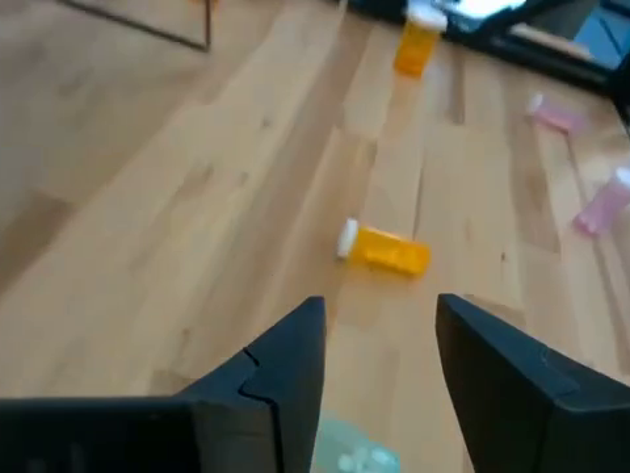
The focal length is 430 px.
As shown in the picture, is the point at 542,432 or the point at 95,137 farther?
the point at 95,137

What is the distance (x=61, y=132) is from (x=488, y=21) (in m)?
0.551

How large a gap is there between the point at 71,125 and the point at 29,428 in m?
0.348

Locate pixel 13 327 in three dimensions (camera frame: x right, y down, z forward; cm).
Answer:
(-15.3, 4.7, 22.4)

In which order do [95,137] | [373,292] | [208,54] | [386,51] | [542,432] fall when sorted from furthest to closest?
1. [386,51]
2. [208,54]
3. [95,137]
4. [373,292]
5. [542,432]

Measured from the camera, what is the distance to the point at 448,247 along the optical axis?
1.074ft

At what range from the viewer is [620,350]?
0.969ft

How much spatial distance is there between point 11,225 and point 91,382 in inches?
4.60

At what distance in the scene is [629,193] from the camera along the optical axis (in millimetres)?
336

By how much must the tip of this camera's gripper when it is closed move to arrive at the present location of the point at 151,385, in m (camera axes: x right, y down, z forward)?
(-0.099, 0.055, 0.110)

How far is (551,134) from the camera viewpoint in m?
0.485

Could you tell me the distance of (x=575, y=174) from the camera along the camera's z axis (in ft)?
1.445

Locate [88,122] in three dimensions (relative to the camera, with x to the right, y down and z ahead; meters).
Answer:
(-0.173, -0.087, 0.336)

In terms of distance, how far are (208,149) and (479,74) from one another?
391 millimetres

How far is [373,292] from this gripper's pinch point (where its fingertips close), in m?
0.178

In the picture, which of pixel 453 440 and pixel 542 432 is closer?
pixel 542 432

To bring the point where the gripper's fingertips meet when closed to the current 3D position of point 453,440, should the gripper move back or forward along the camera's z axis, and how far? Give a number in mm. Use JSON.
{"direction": "forward", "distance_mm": 120}

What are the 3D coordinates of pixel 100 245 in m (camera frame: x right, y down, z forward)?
(-0.130, 0.005, 0.267)

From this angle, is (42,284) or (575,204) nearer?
(42,284)

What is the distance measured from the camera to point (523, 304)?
1.002ft

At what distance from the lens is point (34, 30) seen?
40.0 centimetres

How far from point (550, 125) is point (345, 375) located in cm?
43.0

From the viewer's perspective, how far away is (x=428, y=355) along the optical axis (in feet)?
0.855

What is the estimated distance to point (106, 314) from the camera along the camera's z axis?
23.9 centimetres

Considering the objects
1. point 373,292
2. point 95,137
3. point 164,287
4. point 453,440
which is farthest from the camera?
point 95,137

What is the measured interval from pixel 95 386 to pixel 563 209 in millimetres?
405

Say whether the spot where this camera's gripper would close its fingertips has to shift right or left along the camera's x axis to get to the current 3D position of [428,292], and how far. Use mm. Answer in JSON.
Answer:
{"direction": "right", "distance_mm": 63}
